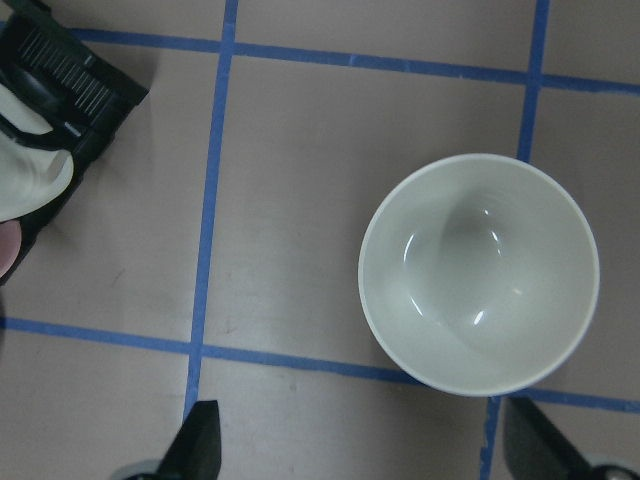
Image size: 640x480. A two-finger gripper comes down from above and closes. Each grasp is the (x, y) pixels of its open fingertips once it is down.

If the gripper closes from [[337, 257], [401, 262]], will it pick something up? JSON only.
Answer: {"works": true}

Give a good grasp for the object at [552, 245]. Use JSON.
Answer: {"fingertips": [[339, 269], [404, 243]]}

